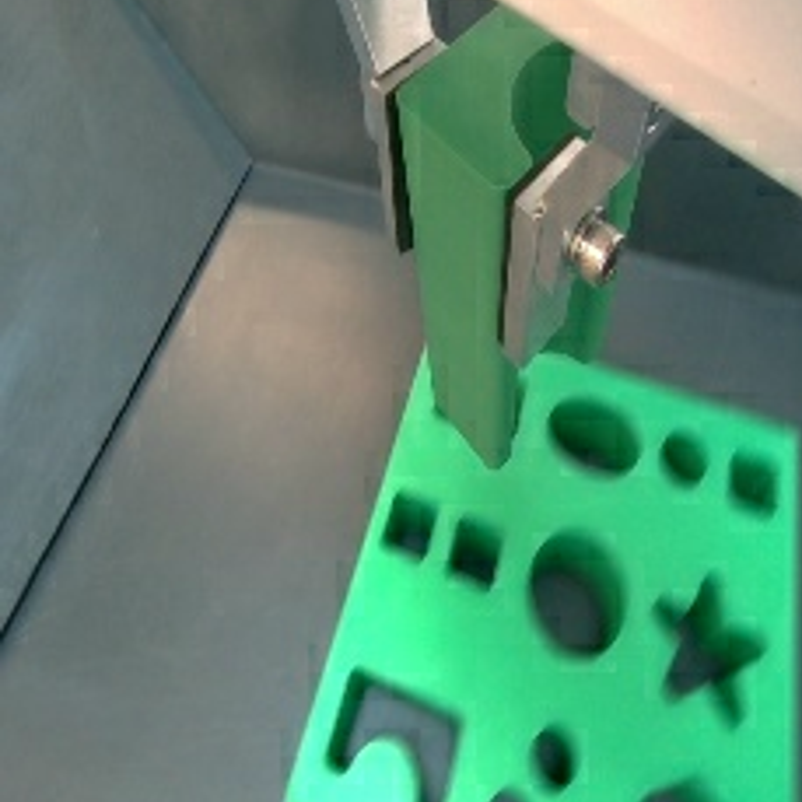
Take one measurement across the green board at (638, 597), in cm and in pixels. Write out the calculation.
Real span ≈ 24.1 cm
Endpoints: (348, 597), (796, 597)
Span in pixels = 796 − 348 = 448 px
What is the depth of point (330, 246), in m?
0.46
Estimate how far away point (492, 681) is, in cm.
28.0
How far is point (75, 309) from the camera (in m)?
0.39
